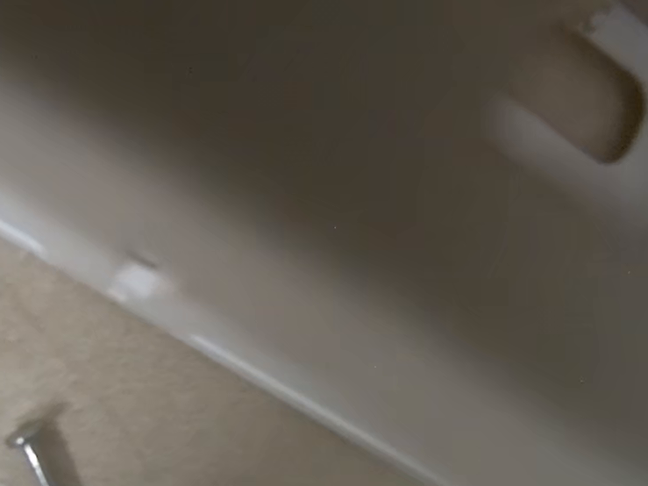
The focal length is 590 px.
Check: the spot at <647, 19> nearer than 30 centimetres to camera? Return a boolean.
True

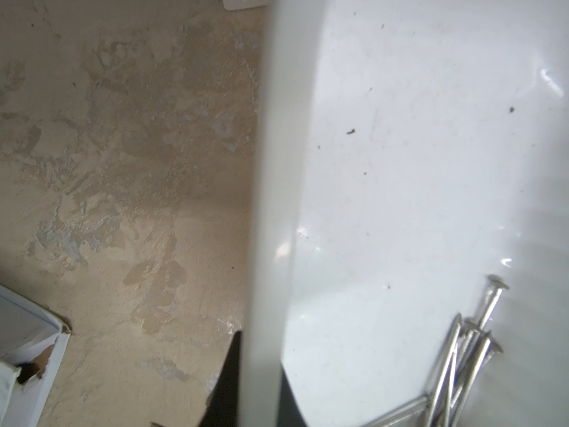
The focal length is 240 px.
Check: the spot at <90, 241> nearer than 13 centimetres to camera? Return a boolean.
False

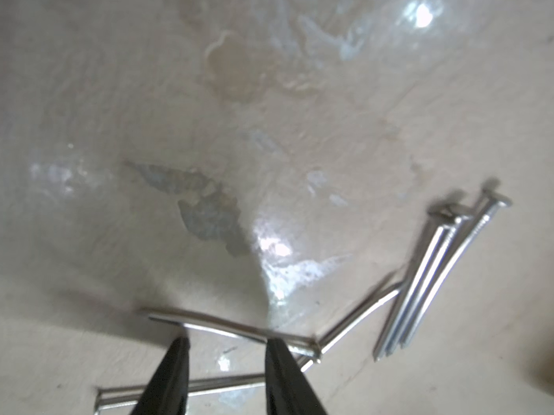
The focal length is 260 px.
Check: the spot at <285, 334> nearer than 7 centimetres to camera? Return a boolean.
False

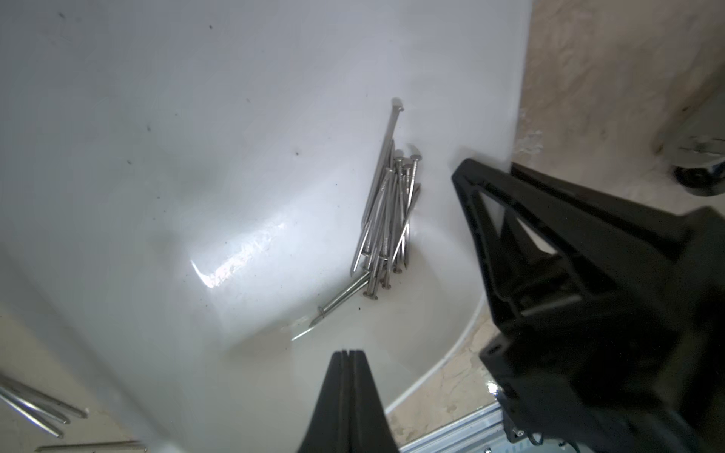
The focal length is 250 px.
Check: the spot at <184, 20> nearer than 20 centimetres to camera? Return a boolean.
True

